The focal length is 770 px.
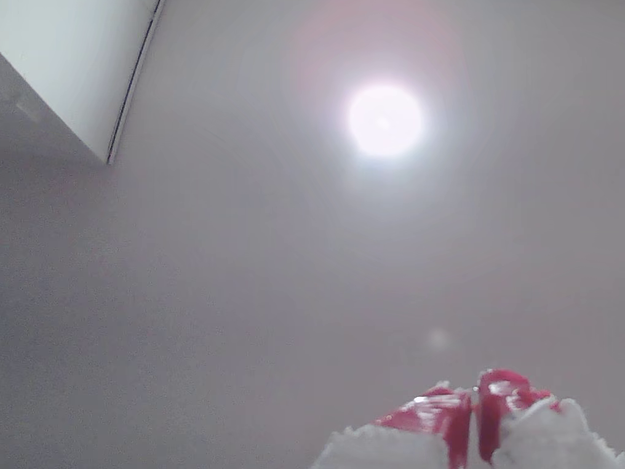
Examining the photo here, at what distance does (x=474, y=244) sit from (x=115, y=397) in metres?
0.40

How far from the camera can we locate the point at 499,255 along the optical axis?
2.462 ft

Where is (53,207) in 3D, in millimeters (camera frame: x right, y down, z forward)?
(-289, -30, 786)

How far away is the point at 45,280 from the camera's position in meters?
0.77

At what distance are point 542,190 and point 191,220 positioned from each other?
365mm

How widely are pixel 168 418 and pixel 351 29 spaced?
0.46m

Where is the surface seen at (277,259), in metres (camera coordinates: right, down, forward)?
(-0.036, 0.025, 0.759)

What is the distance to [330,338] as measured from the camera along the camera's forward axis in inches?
29.08

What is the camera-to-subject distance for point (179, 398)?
0.73 meters

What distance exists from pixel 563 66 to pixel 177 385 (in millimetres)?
540

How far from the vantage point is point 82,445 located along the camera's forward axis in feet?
2.40

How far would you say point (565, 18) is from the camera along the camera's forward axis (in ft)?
2.66

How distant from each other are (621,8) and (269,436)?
0.63 metres

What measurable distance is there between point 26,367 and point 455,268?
473mm

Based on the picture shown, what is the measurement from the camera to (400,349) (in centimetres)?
73.3

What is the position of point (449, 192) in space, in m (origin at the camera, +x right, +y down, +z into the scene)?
(0.139, -0.043, 0.767)

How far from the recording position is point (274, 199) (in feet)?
2.54

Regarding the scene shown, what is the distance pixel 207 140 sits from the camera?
2.591 ft
